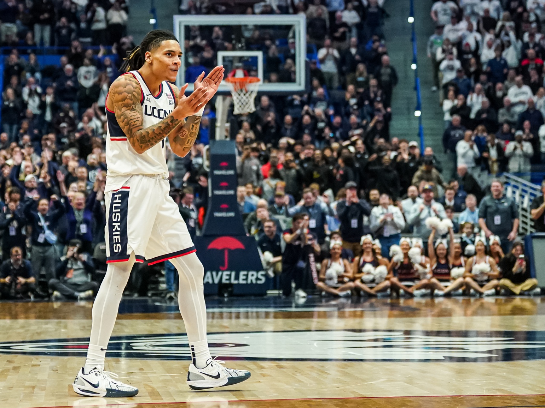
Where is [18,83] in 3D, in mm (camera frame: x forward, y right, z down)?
(19872, -6544, -3117)

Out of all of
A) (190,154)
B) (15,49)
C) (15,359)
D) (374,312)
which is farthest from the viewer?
(15,49)

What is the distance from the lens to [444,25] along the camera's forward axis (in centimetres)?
2217

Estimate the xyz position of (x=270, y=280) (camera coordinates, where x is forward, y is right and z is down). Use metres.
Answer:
(14.24, -0.03, 1.41)

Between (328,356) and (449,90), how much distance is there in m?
14.7

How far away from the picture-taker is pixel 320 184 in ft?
53.2

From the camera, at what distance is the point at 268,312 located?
35.2 feet

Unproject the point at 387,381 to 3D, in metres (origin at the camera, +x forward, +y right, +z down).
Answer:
(5.07, 0.75, 1.16)

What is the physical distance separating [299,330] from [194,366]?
3.51m

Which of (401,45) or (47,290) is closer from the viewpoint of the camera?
(47,290)

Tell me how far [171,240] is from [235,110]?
30.5ft

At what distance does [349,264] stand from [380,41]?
31.3ft

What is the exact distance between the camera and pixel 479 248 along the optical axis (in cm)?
1433

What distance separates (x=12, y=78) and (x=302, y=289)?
10196 millimetres

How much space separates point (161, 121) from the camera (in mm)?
4879

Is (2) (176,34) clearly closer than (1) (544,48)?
Yes

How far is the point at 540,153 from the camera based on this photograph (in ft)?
61.1

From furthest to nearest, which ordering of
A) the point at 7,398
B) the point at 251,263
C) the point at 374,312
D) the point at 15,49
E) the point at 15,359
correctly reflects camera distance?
1. the point at 15,49
2. the point at 251,263
3. the point at 374,312
4. the point at 15,359
5. the point at 7,398

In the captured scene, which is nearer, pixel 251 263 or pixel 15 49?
pixel 251 263

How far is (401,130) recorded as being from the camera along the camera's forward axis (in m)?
20.7

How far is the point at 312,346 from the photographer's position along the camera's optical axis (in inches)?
276

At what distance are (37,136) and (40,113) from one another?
0.84 metres

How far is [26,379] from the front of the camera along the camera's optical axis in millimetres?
5179
